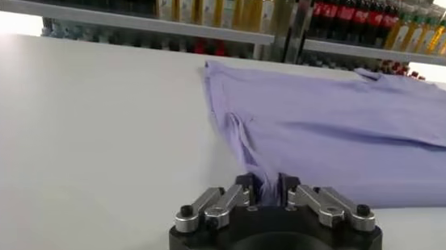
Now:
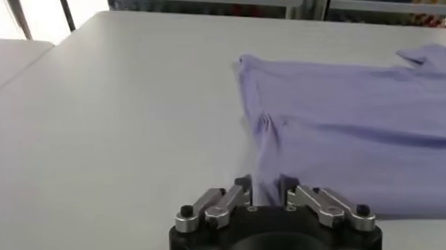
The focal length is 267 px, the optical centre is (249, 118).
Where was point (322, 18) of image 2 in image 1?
[295, 59]
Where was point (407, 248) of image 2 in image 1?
out of view
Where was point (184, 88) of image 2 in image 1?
[86, 187]
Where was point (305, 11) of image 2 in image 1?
[275, 51]
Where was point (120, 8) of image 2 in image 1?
[58, 31]
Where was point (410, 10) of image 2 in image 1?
[378, 55]
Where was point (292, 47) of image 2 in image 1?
[275, 101]
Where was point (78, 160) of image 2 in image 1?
out of view
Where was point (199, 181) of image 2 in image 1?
out of view
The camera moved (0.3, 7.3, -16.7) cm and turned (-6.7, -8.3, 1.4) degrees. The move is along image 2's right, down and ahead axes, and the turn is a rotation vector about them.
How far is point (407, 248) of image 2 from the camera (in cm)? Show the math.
Match in image 1: out of view, so can't triangulate
Depth ≈ 22.1 cm
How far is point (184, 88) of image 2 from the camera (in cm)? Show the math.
Match in image 1: (86, 187)
Lens distortion: small
With the camera's turn undone = (86, 187) rotated by (6.7, 8.3, -1.4) degrees = (139, 154)
Disparity in y = 154 − 88 = 66 px
Pixels from centre = 154 − 118 = 36 px
Depth = (focal length × move down − pixels from centre × move ahead) ÷ disparity = (267 × 7.3 − 36 × (-16.7)) ÷ 66 = (1949.1 − (-601.2)) ÷ 66 = 2550.3 ÷ 66 = 38.6 cm
